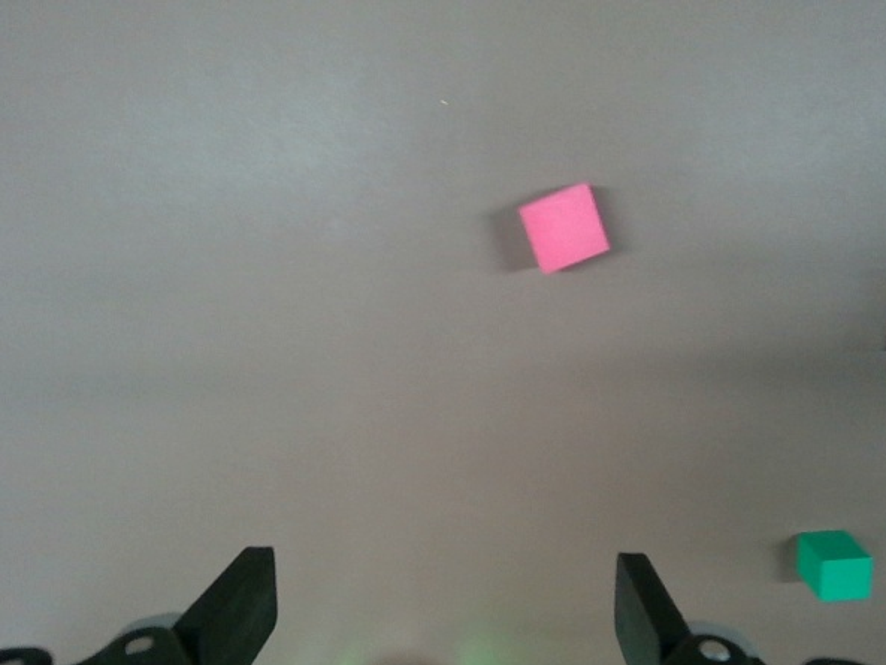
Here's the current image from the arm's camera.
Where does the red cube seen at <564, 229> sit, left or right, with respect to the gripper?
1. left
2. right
2

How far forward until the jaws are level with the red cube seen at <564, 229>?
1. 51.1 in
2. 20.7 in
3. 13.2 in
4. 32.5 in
3

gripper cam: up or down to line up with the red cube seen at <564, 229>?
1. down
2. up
2

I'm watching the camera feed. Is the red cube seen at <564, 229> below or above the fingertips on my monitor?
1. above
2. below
1

